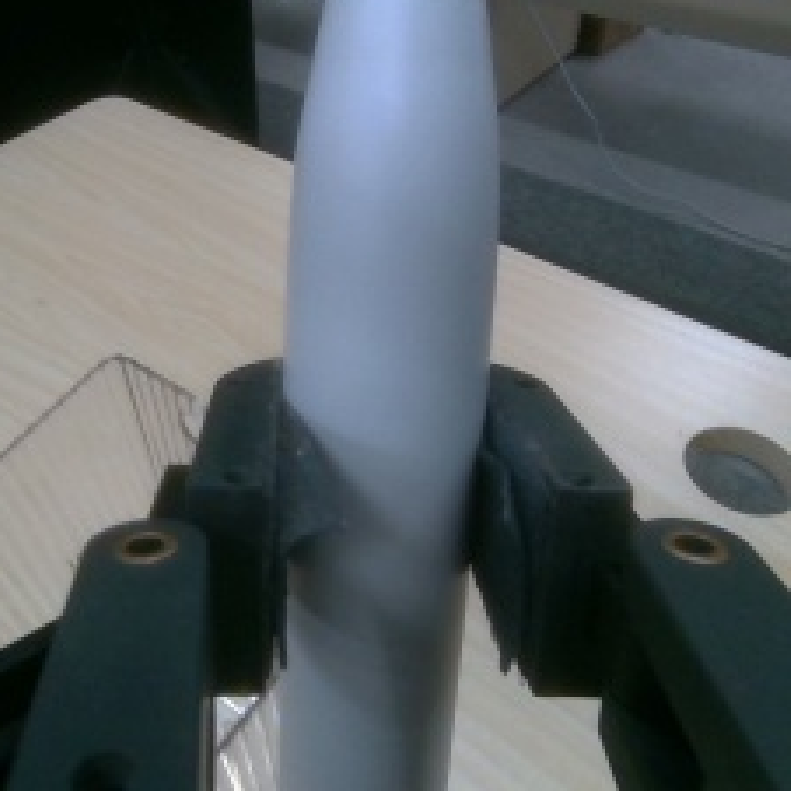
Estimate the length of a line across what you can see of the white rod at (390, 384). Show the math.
Actual size ≈ 2.3 cm
Opposite edges: (283, 379), (483, 389)
Size in pixels = √((483 - 283)² + (389 - 379)²) = 200 px
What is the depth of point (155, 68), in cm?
86.2
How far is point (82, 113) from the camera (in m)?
0.610
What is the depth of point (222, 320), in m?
0.427
